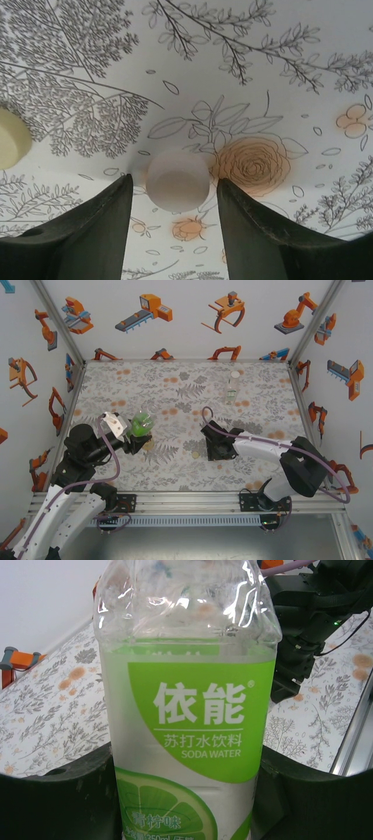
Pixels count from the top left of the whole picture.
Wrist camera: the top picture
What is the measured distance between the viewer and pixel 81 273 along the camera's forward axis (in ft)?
0.228

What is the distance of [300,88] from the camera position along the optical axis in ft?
0.405

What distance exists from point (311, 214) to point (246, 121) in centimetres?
7.3

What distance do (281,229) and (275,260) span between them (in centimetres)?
2.0

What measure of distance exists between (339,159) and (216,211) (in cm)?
7.0

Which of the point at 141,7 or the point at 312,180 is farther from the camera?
the point at 312,180

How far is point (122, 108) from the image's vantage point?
12.9cm

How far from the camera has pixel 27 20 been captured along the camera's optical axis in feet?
0.363

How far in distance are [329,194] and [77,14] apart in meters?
0.151

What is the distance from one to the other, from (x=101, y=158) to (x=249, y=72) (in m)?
0.084

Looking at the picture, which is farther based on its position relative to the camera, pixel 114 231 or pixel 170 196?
pixel 170 196

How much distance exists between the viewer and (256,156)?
0.141m

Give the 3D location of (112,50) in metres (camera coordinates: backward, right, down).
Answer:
(-0.116, -0.031, -0.038)

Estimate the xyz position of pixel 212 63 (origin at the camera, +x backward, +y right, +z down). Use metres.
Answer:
(-0.119, 0.011, -0.032)

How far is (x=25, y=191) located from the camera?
0.155 metres

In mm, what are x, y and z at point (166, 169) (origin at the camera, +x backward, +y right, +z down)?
(-133, -10, 14)

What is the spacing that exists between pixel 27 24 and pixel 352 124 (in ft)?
0.490

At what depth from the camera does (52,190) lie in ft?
0.505

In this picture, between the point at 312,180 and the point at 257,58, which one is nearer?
the point at 257,58

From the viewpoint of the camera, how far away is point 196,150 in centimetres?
14.0

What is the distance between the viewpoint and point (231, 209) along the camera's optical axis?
11.0 cm

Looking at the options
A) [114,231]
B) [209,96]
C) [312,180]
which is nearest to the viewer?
[114,231]

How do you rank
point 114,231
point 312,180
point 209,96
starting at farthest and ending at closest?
point 312,180
point 209,96
point 114,231
